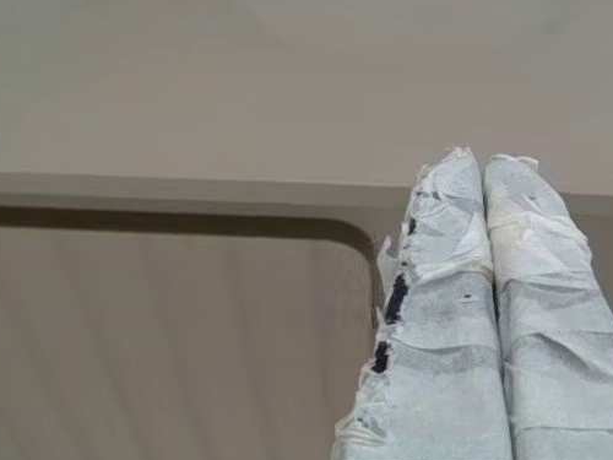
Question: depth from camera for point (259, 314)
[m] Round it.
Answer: 0.44 m

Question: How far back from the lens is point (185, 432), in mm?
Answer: 532 mm

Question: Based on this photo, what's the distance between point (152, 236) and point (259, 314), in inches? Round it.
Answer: 3 in

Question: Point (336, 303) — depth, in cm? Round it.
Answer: 43 cm

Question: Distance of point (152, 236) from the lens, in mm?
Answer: 411 mm

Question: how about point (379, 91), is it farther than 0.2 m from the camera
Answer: yes

